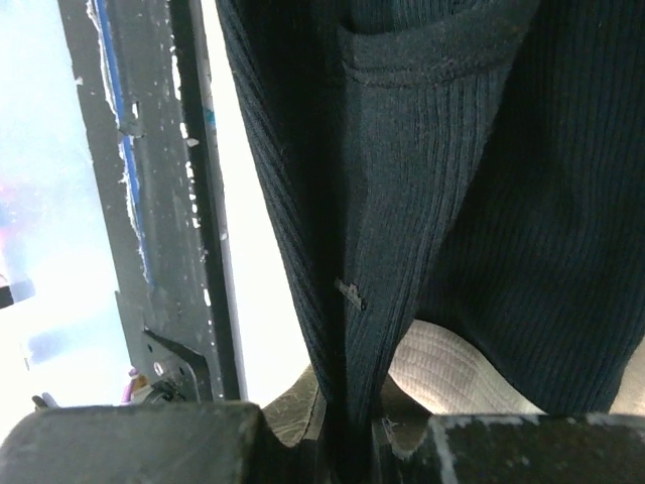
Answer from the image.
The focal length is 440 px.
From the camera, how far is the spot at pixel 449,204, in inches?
3.2
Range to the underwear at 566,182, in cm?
10.1
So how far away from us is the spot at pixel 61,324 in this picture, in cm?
49.4
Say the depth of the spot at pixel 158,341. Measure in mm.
303
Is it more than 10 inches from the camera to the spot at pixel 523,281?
No.
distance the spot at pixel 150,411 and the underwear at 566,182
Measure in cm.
10.2
